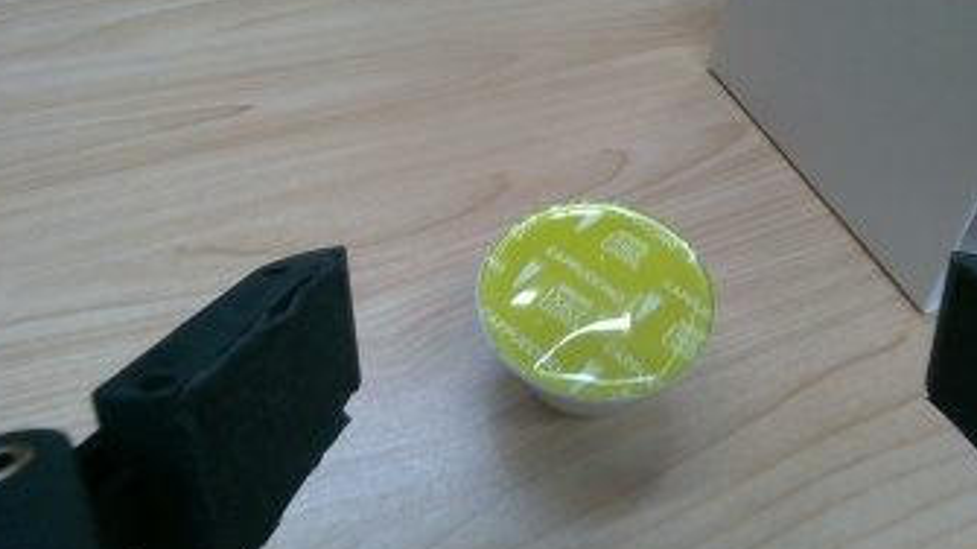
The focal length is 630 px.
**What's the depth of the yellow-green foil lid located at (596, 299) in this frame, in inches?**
5.5 inches

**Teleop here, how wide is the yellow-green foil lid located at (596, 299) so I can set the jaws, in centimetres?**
5.2 centimetres

